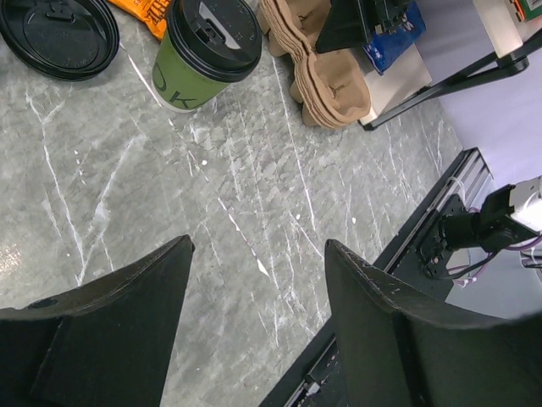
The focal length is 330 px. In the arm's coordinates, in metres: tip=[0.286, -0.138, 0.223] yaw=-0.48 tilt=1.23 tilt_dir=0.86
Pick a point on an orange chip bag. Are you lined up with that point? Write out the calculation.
Orange chip bag: at (149, 12)
Spot straight below the gripper: (146, 274)
Offset right in the picture ≈ -0.035 m
Offset up in the picture ≈ 0.274 m
Picture right, in the arm's axes = (cos(yaw), sin(yaw)) = (cos(-0.48), sin(-0.48)) = (0.887, -0.462)
Picture up, in the arm's axes = (-sin(yaw), cos(yaw)) = (0.462, 0.887)
Move = offset right × picture right + offset up × picture up = -0.035 × (0.887, -0.462) + 0.274 × (0.462, 0.887) = (0.096, 0.259) m
New position = tip + move = (0.286, -0.138) + (0.096, 0.259) = (0.382, 0.121) m
Length of the move = √(0.096² + 0.259²) = 0.276 m
Lined up (within 0.02 m)? 0.276 ≥ 0.02, so no
